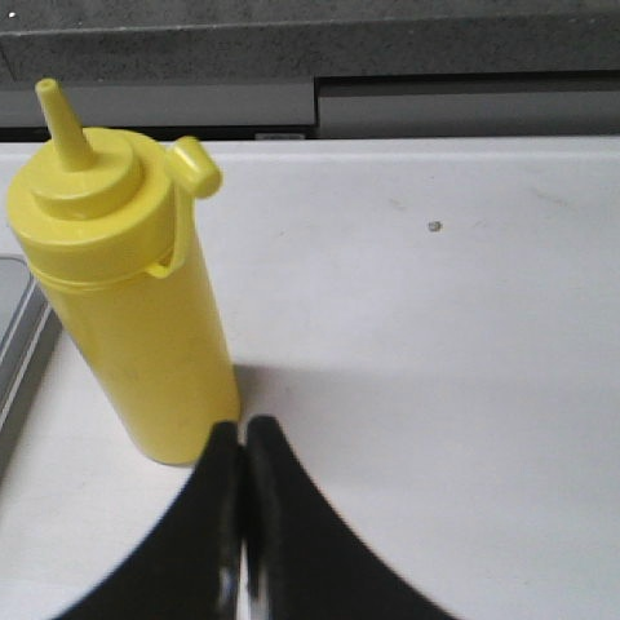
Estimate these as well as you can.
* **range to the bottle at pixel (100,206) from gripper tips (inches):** 4.5
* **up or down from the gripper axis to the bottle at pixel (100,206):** up
